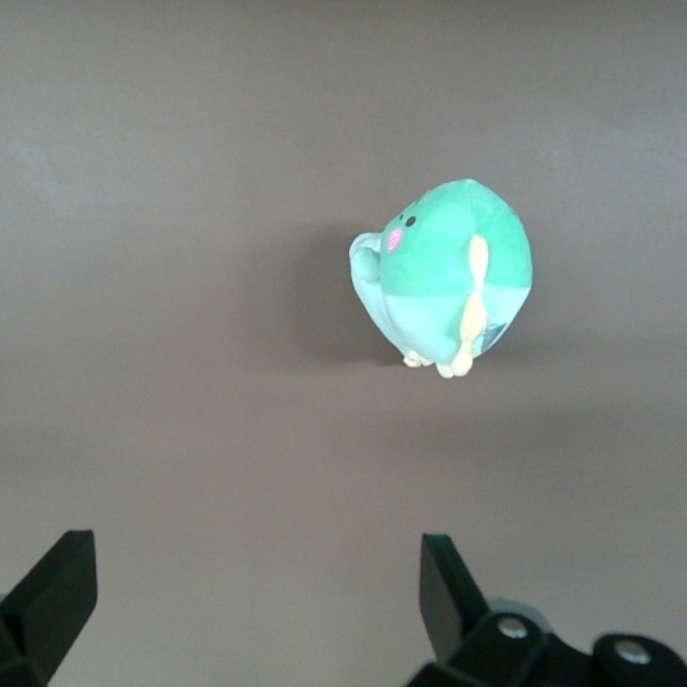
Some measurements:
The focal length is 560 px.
Please say if the green plush dinosaur is on the left or right of the tool.
Answer: right
In this picture, how far from the camera is the green plush dinosaur? (in centimeters)
Answer: 35.9 cm
In image space from the wrist cam, does the gripper go up or down toward the green plush dinosaur?
Answer: up
